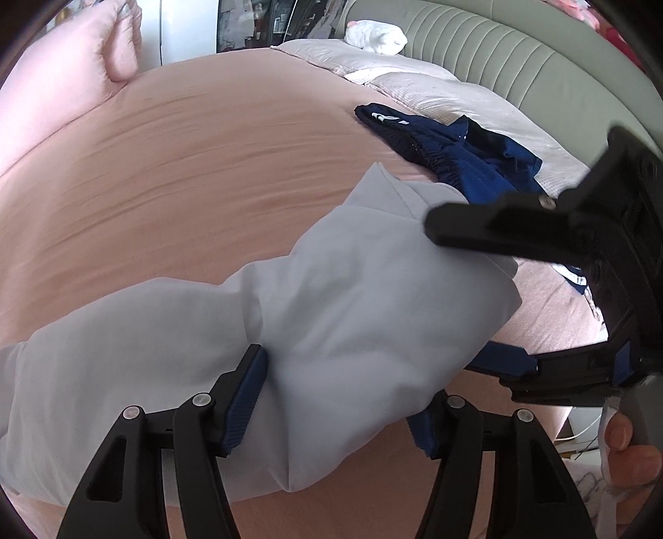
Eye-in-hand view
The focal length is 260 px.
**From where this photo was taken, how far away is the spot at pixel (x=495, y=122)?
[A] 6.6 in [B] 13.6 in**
B

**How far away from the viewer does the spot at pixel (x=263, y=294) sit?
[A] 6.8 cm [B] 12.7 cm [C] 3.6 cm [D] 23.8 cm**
B

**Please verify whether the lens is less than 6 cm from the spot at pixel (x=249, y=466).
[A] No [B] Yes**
A

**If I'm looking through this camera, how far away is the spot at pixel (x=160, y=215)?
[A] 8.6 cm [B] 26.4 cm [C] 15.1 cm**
C

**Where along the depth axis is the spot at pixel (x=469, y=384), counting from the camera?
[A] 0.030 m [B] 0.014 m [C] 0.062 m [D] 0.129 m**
D

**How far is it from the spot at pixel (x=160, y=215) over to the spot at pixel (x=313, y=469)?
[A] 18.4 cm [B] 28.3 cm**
A

